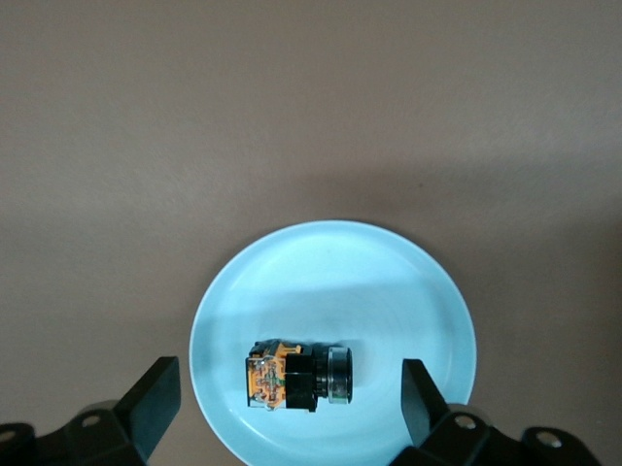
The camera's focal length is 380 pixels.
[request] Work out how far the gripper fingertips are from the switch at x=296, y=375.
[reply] 7.1 cm.
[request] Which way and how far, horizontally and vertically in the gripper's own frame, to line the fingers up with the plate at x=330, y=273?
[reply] 2.1 cm right and 3.0 cm up.
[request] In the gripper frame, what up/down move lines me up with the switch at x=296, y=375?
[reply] 2.9 cm down.
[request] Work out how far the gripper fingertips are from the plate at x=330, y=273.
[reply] 9.7 cm.
